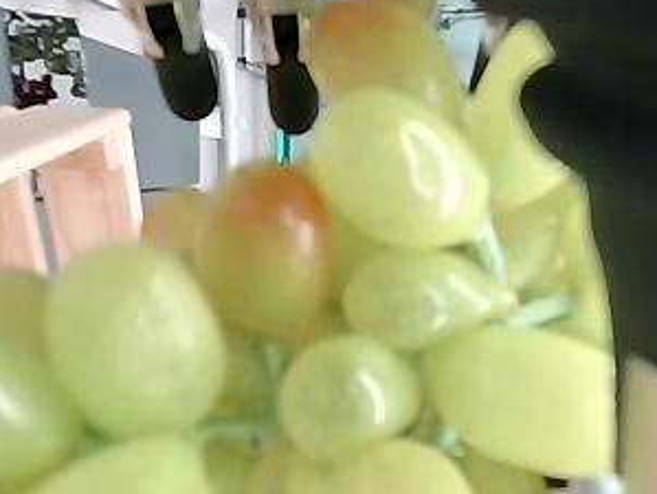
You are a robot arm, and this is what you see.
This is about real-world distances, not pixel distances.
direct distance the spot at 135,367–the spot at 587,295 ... 78 mm
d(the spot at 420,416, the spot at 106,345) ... 52 mm
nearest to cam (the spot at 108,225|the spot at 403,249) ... The spot at 403,249
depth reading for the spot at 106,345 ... 92 mm
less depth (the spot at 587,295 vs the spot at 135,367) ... The spot at 135,367
